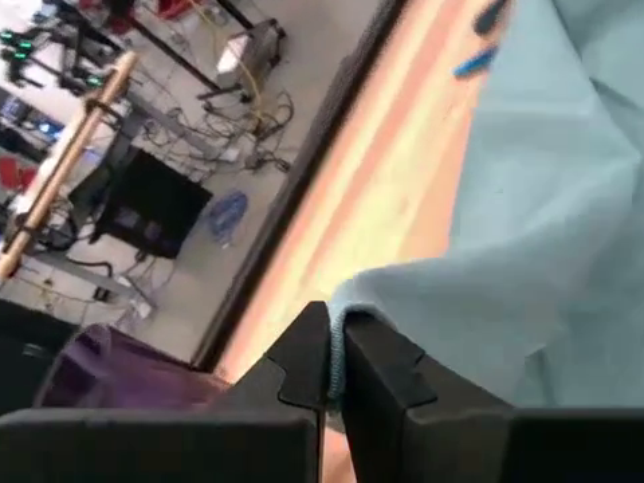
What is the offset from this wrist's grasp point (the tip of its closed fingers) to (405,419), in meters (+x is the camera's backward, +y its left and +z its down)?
(0.052, -0.009, 0.003)

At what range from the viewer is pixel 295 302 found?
1.256 feet

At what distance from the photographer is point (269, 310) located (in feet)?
1.319

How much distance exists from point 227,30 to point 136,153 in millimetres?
1625

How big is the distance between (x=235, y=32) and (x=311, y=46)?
993 millimetres

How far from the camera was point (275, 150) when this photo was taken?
2262 millimetres

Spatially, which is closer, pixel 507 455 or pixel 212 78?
pixel 507 455

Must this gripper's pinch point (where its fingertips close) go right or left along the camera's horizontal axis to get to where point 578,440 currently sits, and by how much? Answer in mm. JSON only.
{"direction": "right", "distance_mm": 18}

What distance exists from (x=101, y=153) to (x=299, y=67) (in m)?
1.228

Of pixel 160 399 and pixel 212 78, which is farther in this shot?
pixel 212 78

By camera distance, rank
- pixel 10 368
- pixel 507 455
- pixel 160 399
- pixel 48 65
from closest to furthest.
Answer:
pixel 507 455 < pixel 160 399 < pixel 10 368 < pixel 48 65

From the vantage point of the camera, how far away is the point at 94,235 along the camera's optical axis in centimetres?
233.4

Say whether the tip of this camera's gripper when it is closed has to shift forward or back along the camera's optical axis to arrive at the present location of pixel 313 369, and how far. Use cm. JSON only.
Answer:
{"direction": "back", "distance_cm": 4.2}

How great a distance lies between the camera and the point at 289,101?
2427mm

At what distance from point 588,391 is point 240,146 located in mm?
2502

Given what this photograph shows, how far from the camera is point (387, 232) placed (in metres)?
0.350

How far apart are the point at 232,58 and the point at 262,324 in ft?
9.521

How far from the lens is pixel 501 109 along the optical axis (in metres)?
0.276

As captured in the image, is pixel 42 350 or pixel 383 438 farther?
pixel 42 350

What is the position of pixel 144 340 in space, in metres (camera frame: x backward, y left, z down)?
(-2.333, 0.988, 0.547)

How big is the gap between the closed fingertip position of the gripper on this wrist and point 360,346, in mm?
31

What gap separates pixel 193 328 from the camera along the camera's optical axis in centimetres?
203.7

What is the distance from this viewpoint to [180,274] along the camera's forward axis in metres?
2.372

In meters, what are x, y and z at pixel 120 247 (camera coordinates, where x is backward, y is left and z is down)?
(-2.980, 1.436, 0.042)

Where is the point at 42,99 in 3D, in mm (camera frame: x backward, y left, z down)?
(-2884, 1955, -990)

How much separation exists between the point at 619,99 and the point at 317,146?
261 millimetres

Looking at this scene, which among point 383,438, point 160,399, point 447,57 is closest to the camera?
point 383,438
